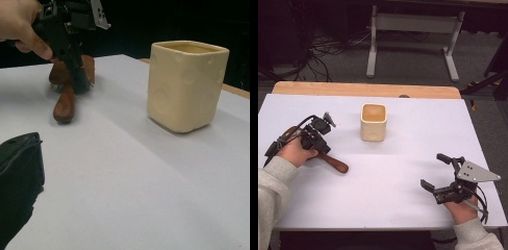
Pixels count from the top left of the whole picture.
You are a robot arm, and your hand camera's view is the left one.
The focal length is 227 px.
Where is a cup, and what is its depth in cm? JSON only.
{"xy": [185, 87], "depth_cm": 27.4}
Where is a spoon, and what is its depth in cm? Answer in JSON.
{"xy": [67, 104], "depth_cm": 33.4}
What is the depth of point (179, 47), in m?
0.330
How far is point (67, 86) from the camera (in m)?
0.391
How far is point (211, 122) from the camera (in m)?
0.350
